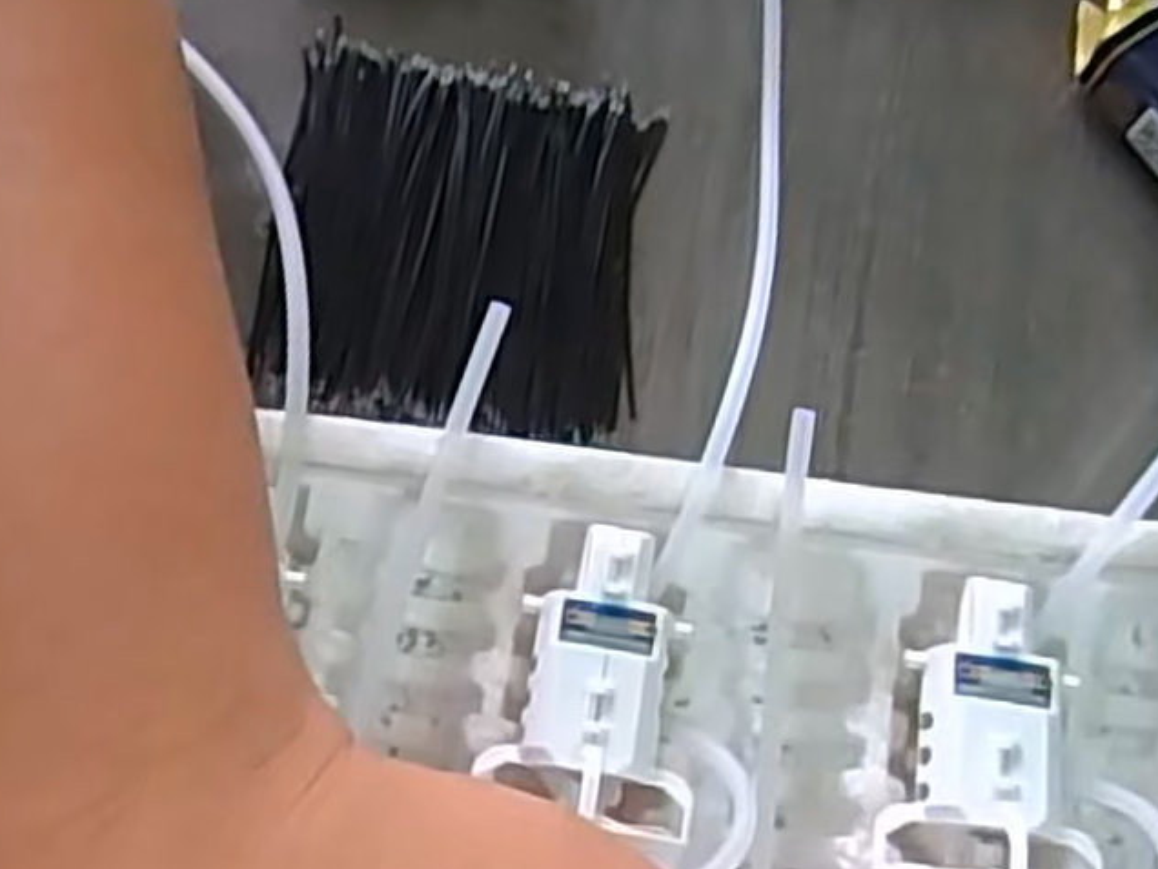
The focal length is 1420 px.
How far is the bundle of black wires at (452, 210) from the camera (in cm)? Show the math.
Opposite edges: (471, 67), (424, 426)
Real span: about 7.6 cm
Span in the image = sqrt((471 - 424)^2 + (426 - 67)^2) = 362 px
Distance from the camera = focal length * real span / span in the image = 1420 * 7.6 / 362 = 29.8 cm
